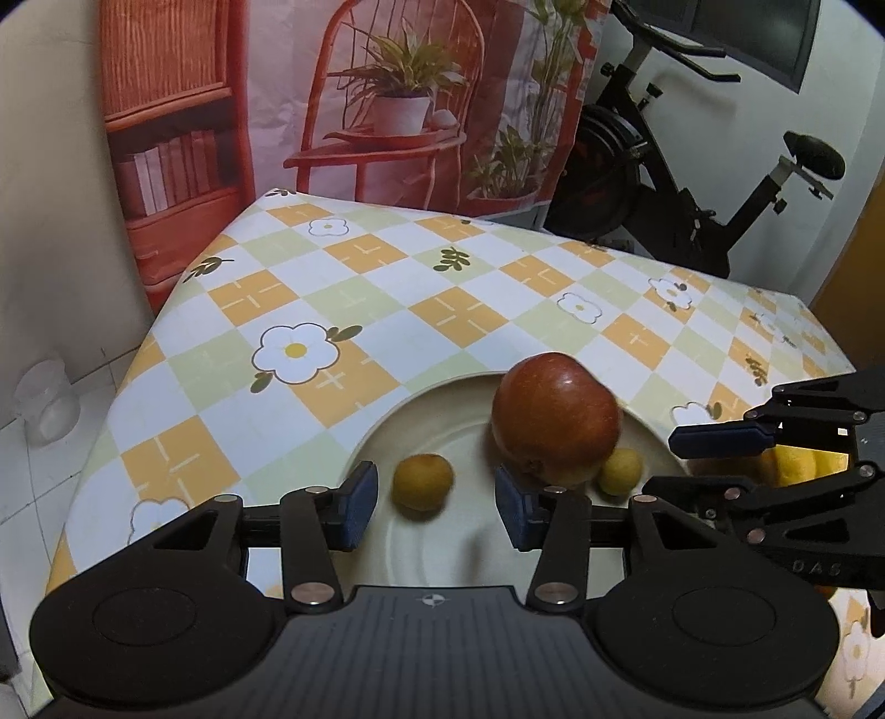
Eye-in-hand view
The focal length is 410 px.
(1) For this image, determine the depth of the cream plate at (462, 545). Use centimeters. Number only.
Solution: 18.0
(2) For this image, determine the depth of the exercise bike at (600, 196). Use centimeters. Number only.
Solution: 124.2
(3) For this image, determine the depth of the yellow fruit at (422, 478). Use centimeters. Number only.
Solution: 17.3
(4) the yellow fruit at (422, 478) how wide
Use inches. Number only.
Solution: 1.0
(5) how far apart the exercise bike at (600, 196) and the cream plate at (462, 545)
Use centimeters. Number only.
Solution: 138.2
